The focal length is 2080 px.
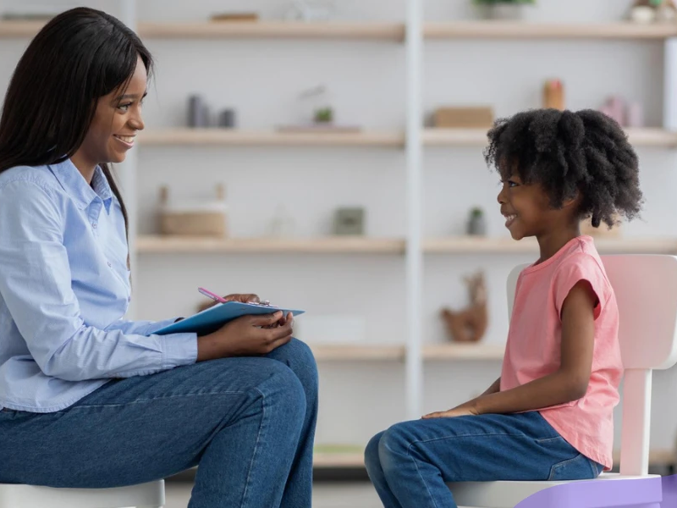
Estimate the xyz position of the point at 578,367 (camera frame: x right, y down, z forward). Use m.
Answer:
(0.36, 0.17, 3.08)

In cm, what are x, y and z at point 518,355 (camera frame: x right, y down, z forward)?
(29, 17, 340)

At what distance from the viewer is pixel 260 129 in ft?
24.9

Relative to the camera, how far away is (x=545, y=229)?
11.6 feet

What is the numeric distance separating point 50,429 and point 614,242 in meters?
4.78

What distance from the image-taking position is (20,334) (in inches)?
116

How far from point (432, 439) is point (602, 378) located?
374 mm

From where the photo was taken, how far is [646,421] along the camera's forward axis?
10.7ft

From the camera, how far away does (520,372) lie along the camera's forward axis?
3314 mm

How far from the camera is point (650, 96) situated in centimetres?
783

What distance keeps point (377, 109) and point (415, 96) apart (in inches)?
22.1

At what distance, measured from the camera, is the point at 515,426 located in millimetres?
3121

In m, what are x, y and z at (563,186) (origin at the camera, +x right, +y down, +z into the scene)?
(0.37, -0.11, 3.45)

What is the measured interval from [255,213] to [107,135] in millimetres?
4660

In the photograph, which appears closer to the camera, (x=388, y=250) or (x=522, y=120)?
(x=522, y=120)

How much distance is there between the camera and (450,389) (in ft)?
25.7

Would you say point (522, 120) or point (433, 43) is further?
point (433, 43)

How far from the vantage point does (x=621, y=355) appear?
3.38 metres

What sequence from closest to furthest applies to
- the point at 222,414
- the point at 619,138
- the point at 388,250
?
the point at 222,414, the point at 619,138, the point at 388,250

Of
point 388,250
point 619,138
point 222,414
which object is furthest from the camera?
point 388,250

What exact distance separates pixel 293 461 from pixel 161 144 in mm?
4683

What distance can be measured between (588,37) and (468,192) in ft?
2.41

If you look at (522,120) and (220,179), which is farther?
(220,179)
